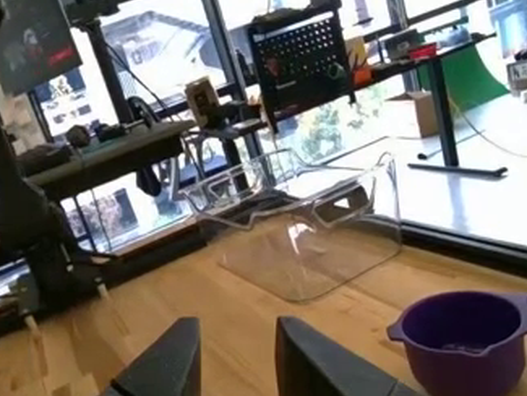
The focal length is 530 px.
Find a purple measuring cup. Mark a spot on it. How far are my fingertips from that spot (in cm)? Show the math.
Where the fingertips would meet: pixel (245, 337), depth ~ 10.9 cm
Purple measuring cup: pixel (462, 330), depth ~ 36.6 cm
Ahead = object depth - fingertip depth = 36.6 - 10.9 = 25.7 cm
Right of the fingertips ~ 17.7 cm
Down from the fingertips ~ 3.9 cm
Distance = sqrt(ahead**2 + right**2 + down**2) = sqrt(25.7**2 + 17.7**2 + 3.9**2) = 31.4 cm
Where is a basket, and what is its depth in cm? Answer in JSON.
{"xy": [297, 219], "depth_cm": 71.2}
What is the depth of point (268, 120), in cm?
240.5
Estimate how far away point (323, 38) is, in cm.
236.9
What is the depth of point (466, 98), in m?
3.811
